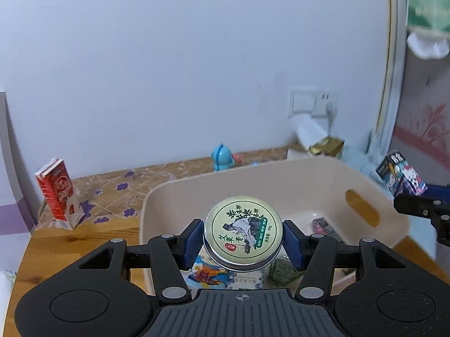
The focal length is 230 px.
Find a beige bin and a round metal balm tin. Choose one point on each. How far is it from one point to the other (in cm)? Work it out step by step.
Beige bin: pixel (305, 189), depth ≈ 39.2 cm
Round metal balm tin: pixel (242, 229), depth ≈ 13.4 cm
Difference in the image plane ≈ 10.8 cm
Depth difference = 39.2 - 13.4 = 25.8 cm
Distance = √(difference in the image plane² + depth difference²) = √(10.8² + 25.8²) = 28.0 cm
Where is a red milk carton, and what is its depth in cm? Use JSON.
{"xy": [53, 179], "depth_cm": 31.0}
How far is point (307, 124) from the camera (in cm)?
57.9
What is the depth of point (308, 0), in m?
0.484
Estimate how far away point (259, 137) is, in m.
0.647
